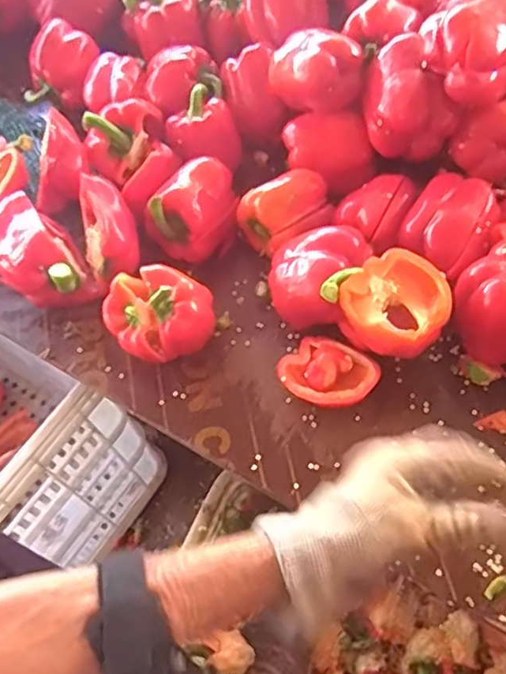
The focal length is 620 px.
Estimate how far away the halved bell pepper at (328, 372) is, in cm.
55.2
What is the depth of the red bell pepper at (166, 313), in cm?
55.7
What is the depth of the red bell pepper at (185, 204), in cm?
61.5
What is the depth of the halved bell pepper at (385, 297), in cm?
52.4
